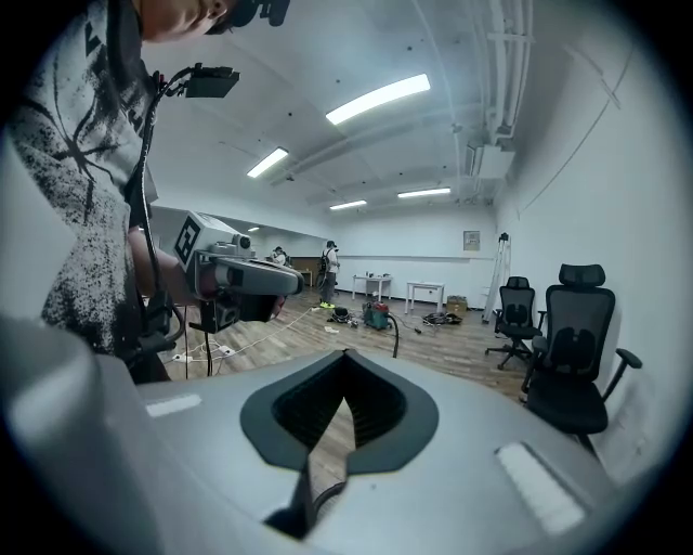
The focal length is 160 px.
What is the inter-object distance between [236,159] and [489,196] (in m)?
6.450

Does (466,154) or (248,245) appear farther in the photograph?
(466,154)

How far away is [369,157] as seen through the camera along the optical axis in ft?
10.207

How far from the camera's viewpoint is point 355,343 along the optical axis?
2176 millimetres

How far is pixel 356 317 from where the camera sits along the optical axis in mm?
3310

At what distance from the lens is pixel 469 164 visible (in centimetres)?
208.7

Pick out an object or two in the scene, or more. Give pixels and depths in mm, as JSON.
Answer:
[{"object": "vacuum cleaner", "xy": [377, 315], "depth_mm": 2703}, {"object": "hose", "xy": [396, 336], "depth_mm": 2390}]

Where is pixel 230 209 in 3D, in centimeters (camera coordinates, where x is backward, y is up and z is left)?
(-351.3, 162.3, 298.6)

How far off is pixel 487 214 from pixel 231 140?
6374mm

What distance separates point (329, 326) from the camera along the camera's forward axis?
2737 millimetres

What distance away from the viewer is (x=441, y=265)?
4.345 metres

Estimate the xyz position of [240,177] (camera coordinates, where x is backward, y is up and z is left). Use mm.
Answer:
(-3494, 2516, 2784)

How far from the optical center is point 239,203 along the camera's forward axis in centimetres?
367.2

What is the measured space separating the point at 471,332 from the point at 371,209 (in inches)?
176.21

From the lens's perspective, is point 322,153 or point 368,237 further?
point 368,237

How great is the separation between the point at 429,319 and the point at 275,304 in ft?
11.238

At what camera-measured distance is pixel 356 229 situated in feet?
19.129

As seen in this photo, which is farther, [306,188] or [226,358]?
[306,188]
